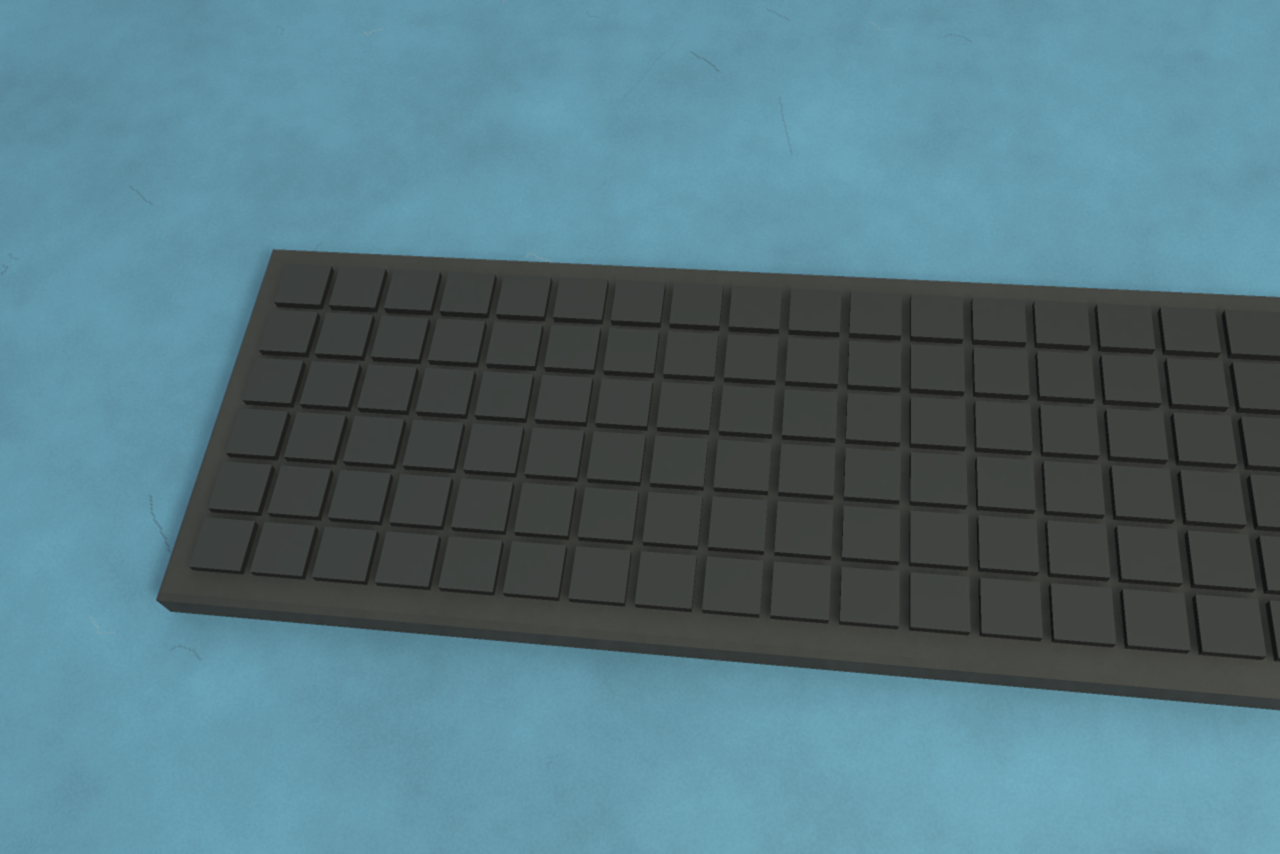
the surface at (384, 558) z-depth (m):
0.33
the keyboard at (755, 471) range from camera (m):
0.34
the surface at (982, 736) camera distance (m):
0.31
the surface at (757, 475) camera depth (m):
0.34
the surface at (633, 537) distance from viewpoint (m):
0.33
